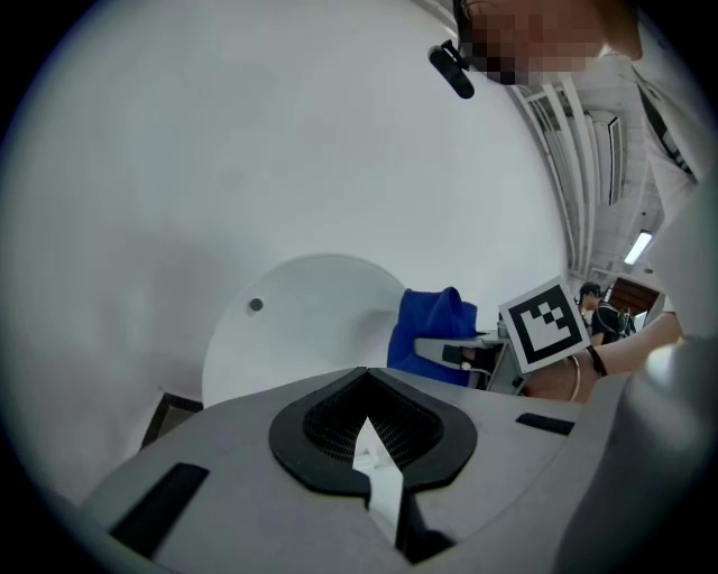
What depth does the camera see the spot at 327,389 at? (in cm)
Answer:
7.8 centimeters
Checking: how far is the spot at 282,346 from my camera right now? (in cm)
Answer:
22.7 centimeters
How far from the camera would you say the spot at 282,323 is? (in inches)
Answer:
8.7 inches
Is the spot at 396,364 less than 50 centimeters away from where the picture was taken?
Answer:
Yep
